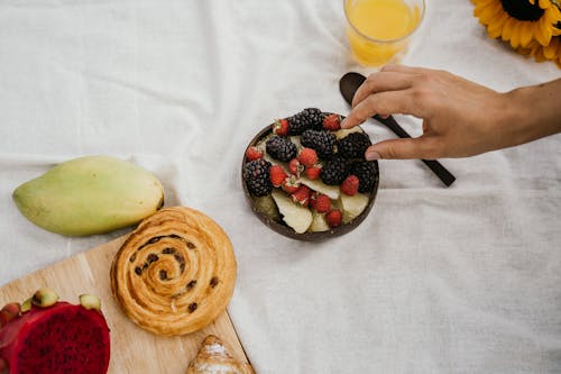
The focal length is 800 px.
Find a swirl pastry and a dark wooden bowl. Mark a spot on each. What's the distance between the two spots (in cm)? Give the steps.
Swirl pastry: pixel (174, 272), depth ≈ 70.5 cm
Dark wooden bowl: pixel (287, 228), depth ≈ 73.3 cm
Offset in the image plane ≈ 10.7 cm
Depth offset = 73.3 - 70.5 = 2.8 cm
Distance = sqrt(offset in the image plane^2 + depth offset^2) = sqrt(10.7^2 + 2.8^2) = 11.1 cm
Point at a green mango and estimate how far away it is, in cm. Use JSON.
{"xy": [90, 195], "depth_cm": 72.4}
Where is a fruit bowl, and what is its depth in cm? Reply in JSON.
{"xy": [315, 183], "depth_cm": 73.4}
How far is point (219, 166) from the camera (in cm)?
80.7
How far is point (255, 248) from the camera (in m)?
0.779
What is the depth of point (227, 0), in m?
0.859
